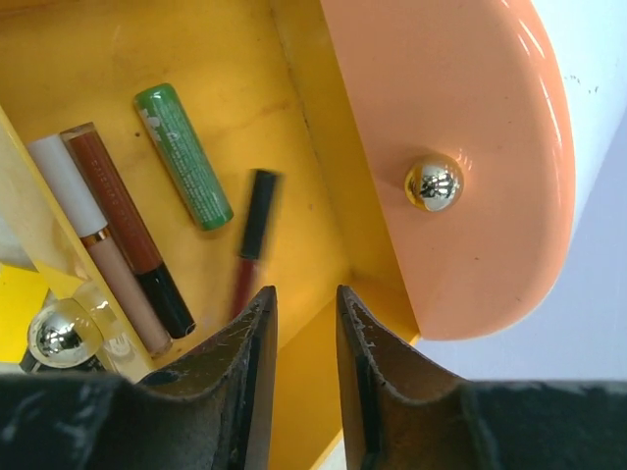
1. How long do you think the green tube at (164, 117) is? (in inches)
roughly 2.7 in
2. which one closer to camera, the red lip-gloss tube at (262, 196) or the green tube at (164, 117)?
the green tube
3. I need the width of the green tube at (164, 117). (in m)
roughly 0.018 m
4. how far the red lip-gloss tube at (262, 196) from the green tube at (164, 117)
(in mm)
roughly 59 mm
